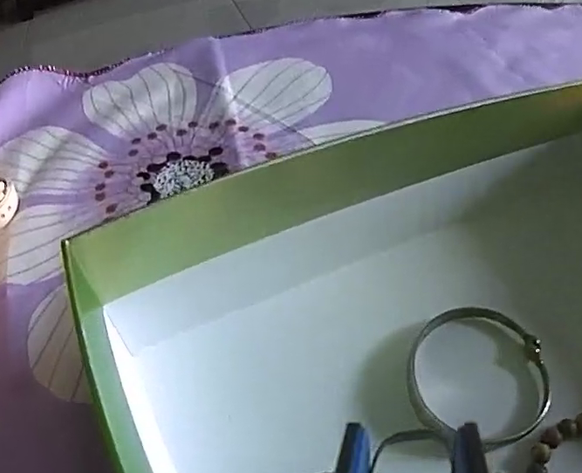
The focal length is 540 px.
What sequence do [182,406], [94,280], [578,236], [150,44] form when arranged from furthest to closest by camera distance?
1. [150,44]
2. [578,236]
3. [182,406]
4. [94,280]

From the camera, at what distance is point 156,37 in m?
1.295

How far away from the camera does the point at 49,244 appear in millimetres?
255

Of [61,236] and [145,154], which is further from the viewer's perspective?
[145,154]

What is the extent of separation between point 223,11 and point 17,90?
1150mm

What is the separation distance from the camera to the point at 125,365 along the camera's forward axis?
0.607 feet

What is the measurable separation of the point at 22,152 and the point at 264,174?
0.212 m

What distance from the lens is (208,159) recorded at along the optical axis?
0.290m

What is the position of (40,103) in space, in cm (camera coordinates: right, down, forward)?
(-17.7, -9.4, 33.7)

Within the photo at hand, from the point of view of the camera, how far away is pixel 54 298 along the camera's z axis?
23.3 cm

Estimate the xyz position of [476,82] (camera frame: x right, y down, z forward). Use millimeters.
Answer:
(121, -108, 339)

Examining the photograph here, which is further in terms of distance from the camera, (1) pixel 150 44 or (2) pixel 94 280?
(1) pixel 150 44

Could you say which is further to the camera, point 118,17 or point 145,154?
point 118,17

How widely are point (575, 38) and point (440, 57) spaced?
0.146m

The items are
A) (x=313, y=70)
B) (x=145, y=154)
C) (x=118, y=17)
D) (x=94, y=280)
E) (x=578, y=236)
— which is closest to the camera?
(x=94, y=280)

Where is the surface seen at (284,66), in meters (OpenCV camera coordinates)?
(-0.008, -0.114, 0.350)

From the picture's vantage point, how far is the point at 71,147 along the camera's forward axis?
0.996ft

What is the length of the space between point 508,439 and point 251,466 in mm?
95

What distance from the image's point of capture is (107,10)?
1433 millimetres

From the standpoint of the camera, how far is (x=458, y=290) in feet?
0.734

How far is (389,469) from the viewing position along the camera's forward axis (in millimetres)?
175

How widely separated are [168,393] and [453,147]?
0.148 m

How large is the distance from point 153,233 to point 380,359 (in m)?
0.100
